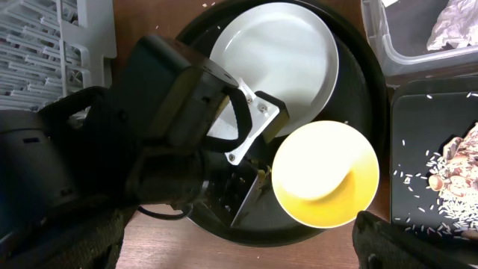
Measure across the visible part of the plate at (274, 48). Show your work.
Real span ≈ 17.8 cm
Edge pixels: (244, 13), (324, 106)
Span in pixels = sqrt((324 - 244)^2 + (106 - 13)^2) = 123 px
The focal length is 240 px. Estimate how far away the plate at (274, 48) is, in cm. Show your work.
Depth = focal length * real span / span in pixels = 240 * 17.8 / 123 = 34.7 cm
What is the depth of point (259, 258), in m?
0.362
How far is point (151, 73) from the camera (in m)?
0.126
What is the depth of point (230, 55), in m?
0.370
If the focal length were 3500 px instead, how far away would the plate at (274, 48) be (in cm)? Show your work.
Depth = focal length * real span / span in pixels = 3500 * 17.8 / 123 = 506.5 cm
